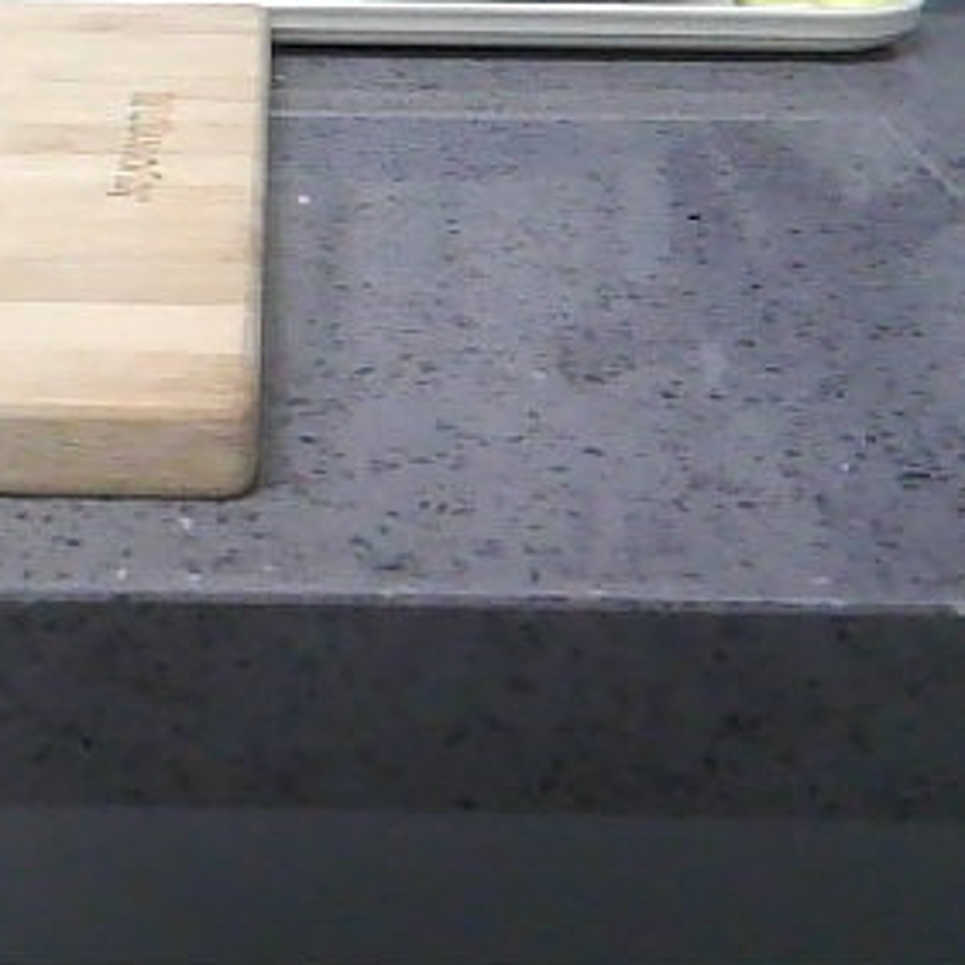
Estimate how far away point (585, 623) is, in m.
0.242
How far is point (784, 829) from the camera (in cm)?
28.2
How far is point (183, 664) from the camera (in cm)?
24.7
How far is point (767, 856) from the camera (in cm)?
28.4
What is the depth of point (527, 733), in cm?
25.0
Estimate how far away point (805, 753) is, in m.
0.251
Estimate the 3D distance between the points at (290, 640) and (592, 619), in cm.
4.3
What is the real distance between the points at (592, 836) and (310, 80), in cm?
25.7
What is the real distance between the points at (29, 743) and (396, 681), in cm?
5.6
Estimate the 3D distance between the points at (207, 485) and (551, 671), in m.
0.058
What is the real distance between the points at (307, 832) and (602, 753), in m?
0.058
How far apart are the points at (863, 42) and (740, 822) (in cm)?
26.9
